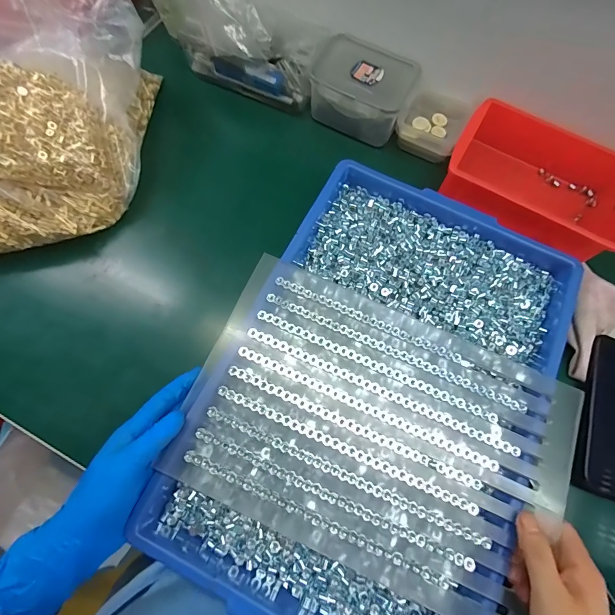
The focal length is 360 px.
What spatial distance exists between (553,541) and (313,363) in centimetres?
24.7

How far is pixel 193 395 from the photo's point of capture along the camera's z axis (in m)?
0.312

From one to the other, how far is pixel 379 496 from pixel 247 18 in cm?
54.5

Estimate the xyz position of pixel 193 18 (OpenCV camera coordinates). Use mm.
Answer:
(-141, -358, 440)

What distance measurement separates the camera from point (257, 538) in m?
0.309

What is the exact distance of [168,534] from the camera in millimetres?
310

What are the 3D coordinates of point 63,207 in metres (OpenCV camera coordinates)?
(-0.263, -0.108, 0.383)

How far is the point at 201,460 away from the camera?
0.295 m

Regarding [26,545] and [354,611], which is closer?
[26,545]

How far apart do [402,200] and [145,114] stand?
335 mm

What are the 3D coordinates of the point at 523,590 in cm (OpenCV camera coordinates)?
(16.7, 21.8, 27.5)

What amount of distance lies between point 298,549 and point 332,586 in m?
0.040

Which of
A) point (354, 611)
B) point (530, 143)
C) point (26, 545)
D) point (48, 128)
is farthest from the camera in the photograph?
point (530, 143)

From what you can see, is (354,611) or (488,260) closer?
(354,611)

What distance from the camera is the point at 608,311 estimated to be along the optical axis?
382mm

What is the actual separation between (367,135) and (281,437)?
0.390m

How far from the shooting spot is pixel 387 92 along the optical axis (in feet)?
1.406

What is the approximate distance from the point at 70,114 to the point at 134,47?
0.116 m

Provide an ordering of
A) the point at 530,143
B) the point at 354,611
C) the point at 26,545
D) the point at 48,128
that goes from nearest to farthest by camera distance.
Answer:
the point at 26,545
the point at 354,611
the point at 48,128
the point at 530,143

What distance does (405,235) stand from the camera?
0.412 m

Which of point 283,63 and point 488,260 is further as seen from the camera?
point 283,63

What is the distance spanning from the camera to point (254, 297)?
0.345m

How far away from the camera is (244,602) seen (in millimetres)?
271
